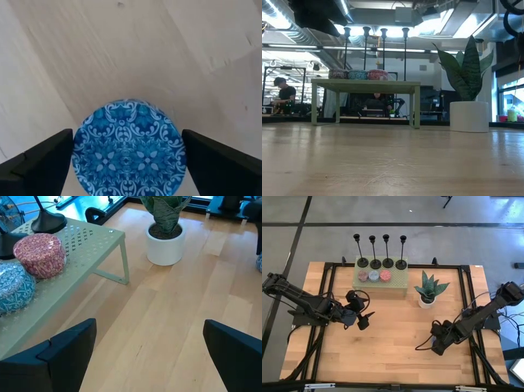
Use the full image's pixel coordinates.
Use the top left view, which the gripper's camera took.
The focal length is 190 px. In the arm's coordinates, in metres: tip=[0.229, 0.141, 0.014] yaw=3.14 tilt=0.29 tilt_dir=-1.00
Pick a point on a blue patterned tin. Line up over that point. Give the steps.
Blue patterned tin: at (126, 155)
Where the gripper would land: (130, 137)
Error right in the picture: about -0.001 m
Error up in the picture: about -0.006 m
Picture right, in the arm's axes = (cos(yaw), sin(yaw)) = (cos(3.14), sin(3.14)) = (-1.000, 0.002)
Picture up, in the arm's axes = (-sin(yaw), cos(yaw)) = (-0.002, -1.000)
Move = error right * picture right + error up * picture up = -0.001 * (-1.000, 0.002) + (-0.006) * (-0.002, -1.000) = (0.001, 0.006) m
Goal = tip + move = (0.229, 0.141) + (0.001, 0.006) = (0.230, 0.147) m
Distance to move = sqrt(0.001^2 + 0.006^2) = 0.006 m
Already lined up (within 0.02 m)? 0.006 < 0.02, so yes
